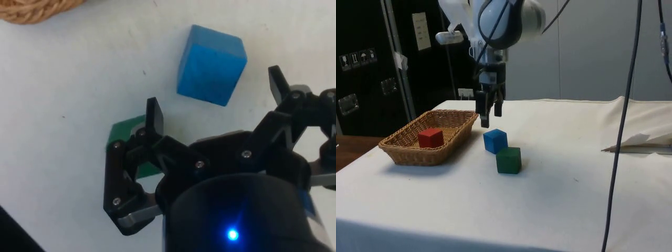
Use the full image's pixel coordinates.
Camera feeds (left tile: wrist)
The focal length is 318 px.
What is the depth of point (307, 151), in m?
0.382
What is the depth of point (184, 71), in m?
0.276
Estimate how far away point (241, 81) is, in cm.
33.3
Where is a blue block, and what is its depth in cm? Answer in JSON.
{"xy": [211, 65], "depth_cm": 27.0}
